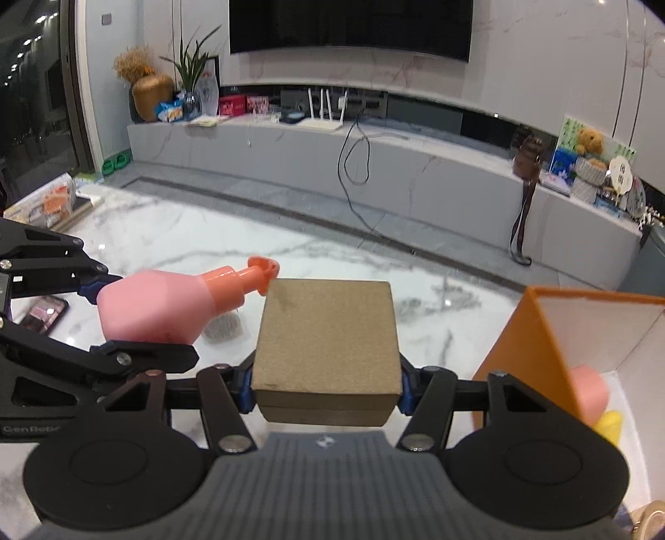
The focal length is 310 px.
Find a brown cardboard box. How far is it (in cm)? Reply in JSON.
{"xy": [328, 332], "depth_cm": 11.1}
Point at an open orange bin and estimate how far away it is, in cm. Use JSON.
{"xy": [582, 332], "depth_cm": 19.0}
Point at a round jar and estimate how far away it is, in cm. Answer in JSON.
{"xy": [224, 327], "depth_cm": 26.4}
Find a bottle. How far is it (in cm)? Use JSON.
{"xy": [158, 307], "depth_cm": 12.6}
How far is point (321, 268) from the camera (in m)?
0.36
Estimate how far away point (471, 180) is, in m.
1.02
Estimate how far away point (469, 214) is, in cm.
110.1
